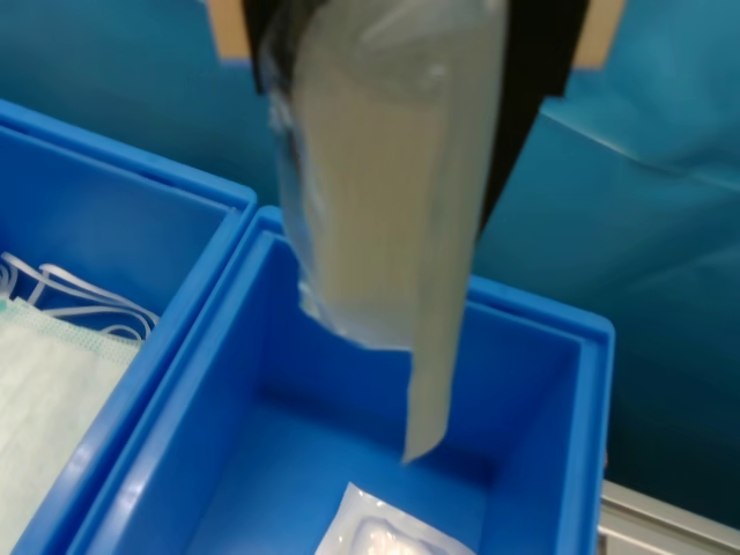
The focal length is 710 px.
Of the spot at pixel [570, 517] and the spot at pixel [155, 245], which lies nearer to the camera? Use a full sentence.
Of the spot at pixel [155, 245] and the spot at pixel [570, 517], the one nearer the lens is the spot at pixel [570, 517].

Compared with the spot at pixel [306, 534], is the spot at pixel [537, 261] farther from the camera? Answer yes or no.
Yes

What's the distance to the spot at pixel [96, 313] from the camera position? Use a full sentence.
The spot at pixel [96, 313] appears at a camera distance of 376 millimeters.

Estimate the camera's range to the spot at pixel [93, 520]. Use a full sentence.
The scene depth at the spot at pixel [93, 520] is 211 millimeters.

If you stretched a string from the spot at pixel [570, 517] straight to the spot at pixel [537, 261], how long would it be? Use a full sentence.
distance from the spot at pixel [570, 517] to the spot at pixel [537, 261] is roughly 240 millimeters

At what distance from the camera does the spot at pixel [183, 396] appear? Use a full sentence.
The distance between the lens and the spot at pixel [183, 396] is 241 millimeters.

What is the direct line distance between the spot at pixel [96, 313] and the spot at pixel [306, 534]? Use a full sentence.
The actual distance between the spot at pixel [96, 313] and the spot at pixel [306, 534] is close to 158 millimeters.

